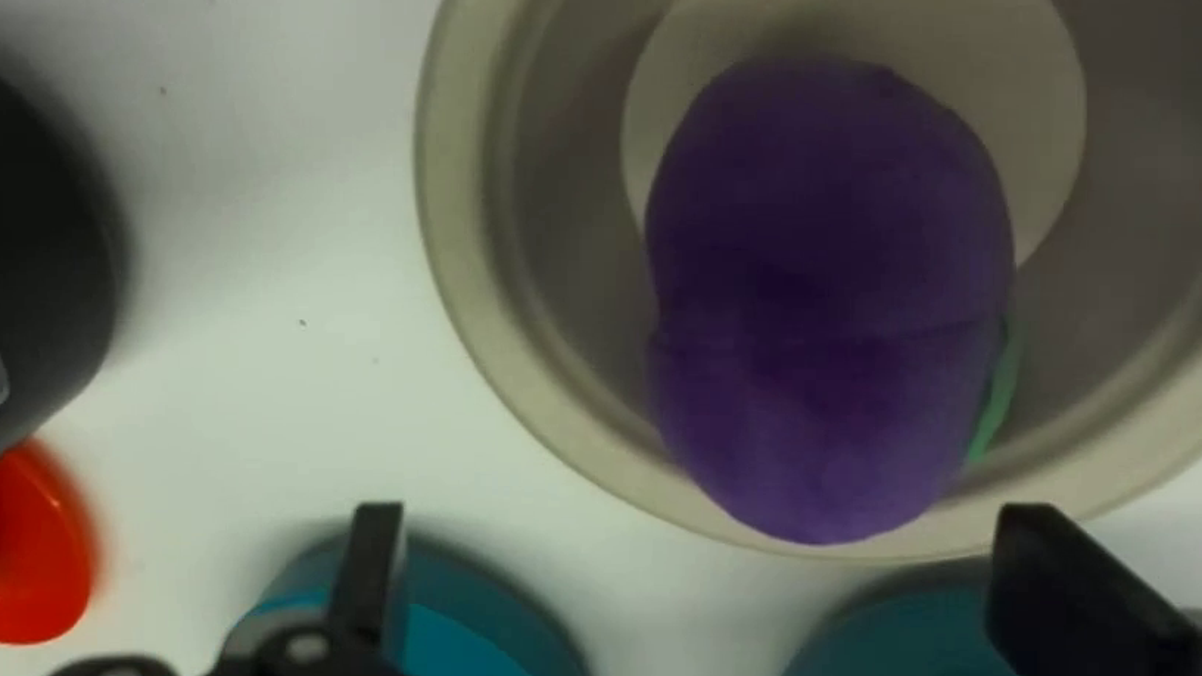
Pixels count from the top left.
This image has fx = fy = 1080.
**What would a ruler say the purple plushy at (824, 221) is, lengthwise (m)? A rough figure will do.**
Approximately 0.08 m.

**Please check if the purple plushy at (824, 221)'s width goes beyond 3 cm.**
yep

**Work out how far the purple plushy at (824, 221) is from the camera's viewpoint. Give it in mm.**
It's about 164 mm away.

